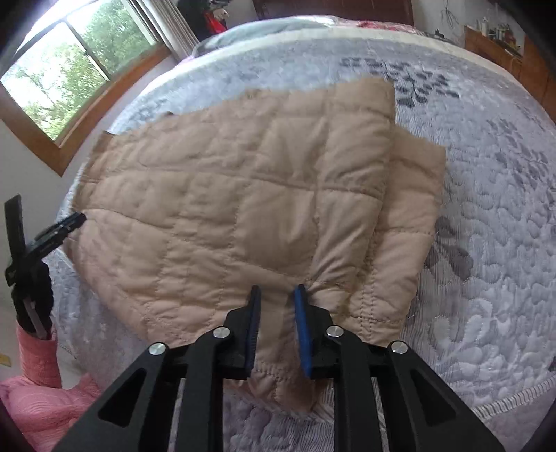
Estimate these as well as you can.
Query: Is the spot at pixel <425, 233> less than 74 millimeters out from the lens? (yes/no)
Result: no
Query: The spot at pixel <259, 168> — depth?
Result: 147 millimeters
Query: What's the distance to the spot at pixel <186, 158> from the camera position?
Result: 171 millimeters
